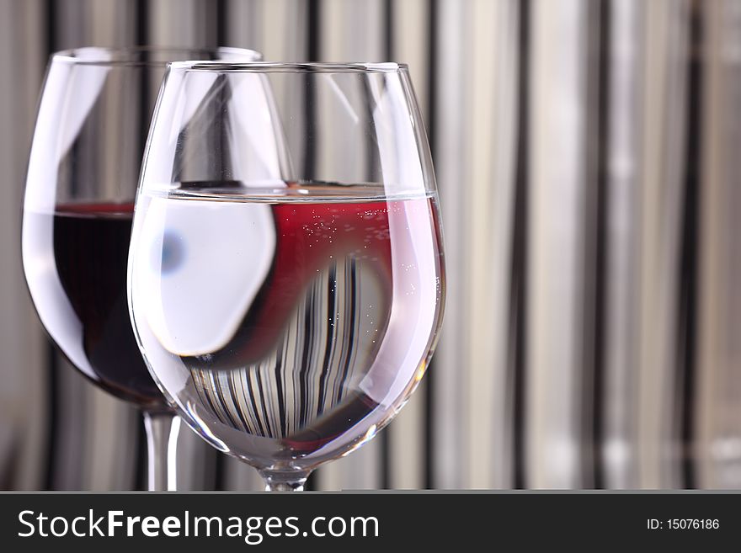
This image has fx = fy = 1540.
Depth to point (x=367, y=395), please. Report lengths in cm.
The range from the camera to point (x=367, y=395) is 40.9 centimetres.
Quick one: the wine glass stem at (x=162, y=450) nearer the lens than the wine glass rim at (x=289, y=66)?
No
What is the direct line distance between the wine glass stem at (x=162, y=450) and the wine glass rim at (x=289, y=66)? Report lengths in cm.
The wine glass rim at (x=289, y=66) lies at a distance from the wine glass stem at (x=162, y=450) of about 15.6 centimetres.
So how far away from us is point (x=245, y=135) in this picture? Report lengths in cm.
The distance between the lens and point (x=245, y=135) is 43.4 centimetres.
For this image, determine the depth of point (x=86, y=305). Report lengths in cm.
Point (x=86, y=305) sits 47.9 centimetres from the camera.
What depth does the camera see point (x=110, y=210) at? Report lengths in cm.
Point (x=110, y=210) sits 48.8 centimetres from the camera.
